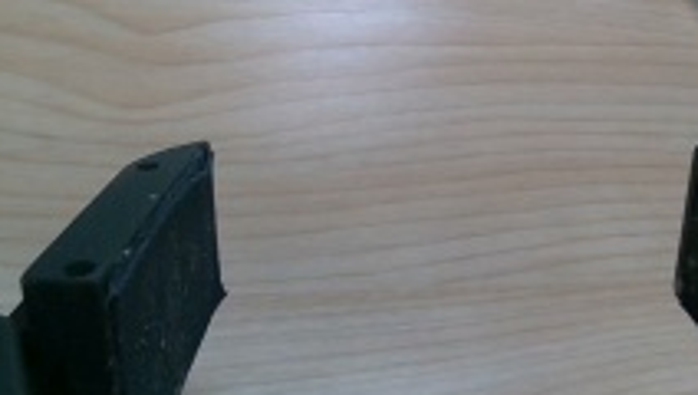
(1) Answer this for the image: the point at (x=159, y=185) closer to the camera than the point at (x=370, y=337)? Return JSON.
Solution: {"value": true}
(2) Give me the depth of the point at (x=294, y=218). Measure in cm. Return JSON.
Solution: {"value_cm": 15.2}
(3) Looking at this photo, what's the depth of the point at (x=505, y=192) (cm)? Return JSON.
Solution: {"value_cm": 16.9}
